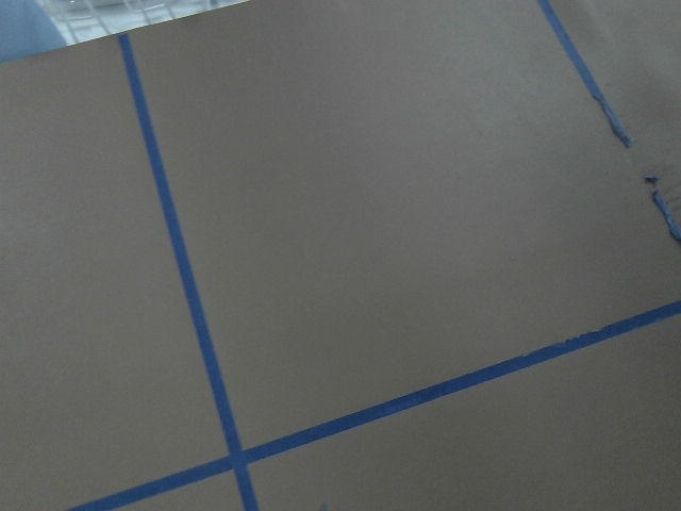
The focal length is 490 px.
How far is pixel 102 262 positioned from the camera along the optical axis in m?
0.401

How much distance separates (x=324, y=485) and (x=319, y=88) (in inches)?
13.09

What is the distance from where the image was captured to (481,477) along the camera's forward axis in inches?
14.42

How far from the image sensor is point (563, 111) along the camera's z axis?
1.477 ft

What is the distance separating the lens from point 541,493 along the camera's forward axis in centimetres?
36.4

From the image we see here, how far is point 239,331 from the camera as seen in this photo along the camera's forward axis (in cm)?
38.9

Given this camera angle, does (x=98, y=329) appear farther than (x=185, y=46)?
No

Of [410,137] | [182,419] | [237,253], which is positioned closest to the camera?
[182,419]

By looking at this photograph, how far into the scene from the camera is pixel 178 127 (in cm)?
43.6

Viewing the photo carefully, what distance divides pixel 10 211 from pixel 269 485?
307 mm

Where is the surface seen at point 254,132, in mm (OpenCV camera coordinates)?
(-76, -111, 437)

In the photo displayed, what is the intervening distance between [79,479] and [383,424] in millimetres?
226

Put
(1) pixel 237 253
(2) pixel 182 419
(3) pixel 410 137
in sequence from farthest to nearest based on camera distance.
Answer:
(3) pixel 410 137 > (1) pixel 237 253 > (2) pixel 182 419

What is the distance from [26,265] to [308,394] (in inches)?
9.85

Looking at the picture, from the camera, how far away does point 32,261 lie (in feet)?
1.311

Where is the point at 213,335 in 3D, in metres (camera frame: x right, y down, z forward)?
(-0.100, 0.061, 0.388)

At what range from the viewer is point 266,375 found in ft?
1.250

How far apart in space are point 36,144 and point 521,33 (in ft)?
1.489

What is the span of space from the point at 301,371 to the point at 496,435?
0.510 feet

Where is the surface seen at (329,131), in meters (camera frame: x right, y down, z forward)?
(-0.010, -0.112, 0.439)

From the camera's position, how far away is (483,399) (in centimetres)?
38.1

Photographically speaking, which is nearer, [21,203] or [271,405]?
[271,405]

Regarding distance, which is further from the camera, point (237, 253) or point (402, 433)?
point (237, 253)
